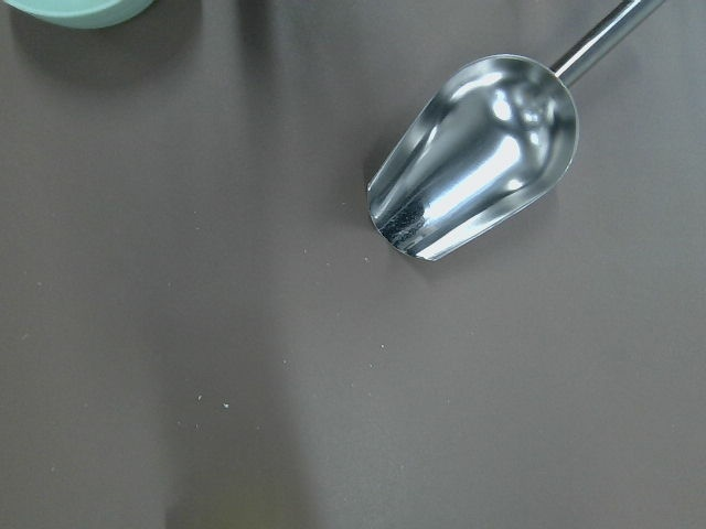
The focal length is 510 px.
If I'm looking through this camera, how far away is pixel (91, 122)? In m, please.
I'd estimate 0.362 meters.

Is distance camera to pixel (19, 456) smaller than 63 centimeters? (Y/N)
Y

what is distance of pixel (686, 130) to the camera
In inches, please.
I'd say 14.5 inches.

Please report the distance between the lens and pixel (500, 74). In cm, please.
33.5 centimeters or so.

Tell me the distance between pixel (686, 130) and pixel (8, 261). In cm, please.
I get 49.5 centimeters.

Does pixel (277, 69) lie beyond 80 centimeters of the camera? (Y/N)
N

